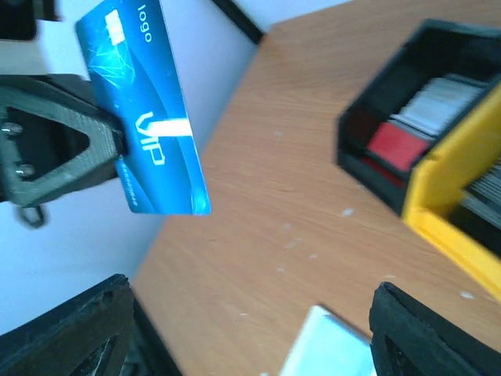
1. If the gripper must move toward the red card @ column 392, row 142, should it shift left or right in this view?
right
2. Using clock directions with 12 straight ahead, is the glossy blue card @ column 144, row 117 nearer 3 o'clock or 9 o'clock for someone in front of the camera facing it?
3 o'clock
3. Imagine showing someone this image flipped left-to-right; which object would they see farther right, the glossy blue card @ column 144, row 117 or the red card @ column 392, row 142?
the glossy blue card
